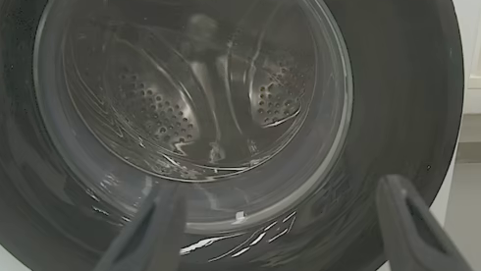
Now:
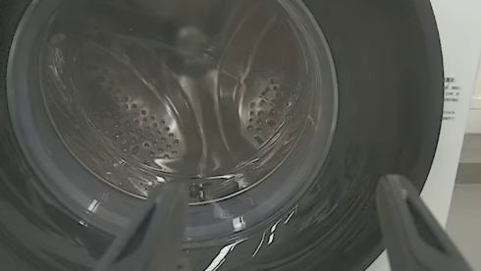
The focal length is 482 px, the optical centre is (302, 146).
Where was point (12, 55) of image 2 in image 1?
[39, 43]
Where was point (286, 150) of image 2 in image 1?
[295, 126]
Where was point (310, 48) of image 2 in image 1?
[315, 28]
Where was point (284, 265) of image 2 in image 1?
[296, 234]
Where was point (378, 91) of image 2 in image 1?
[380, 67]
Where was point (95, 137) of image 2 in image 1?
[117, 119]
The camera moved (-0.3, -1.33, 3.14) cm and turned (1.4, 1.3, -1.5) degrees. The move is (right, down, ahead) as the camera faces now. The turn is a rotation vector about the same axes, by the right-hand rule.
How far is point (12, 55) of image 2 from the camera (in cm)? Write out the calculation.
Match in image 1: (39, 43)
Lens distortion: too large to triangulate
Depth ≈ 41.9 cm
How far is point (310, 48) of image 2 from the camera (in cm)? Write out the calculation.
Match in image 1: (315, 28)
Lens distortion: small
Without the rotation = (315, 28) rotated by (-1.4, -1.3, 1.5) degrees = (307, 41)
Parallax in y = 41 - 48 = -7 px, too small to triangulate
Depth ≈ 45.4 cm
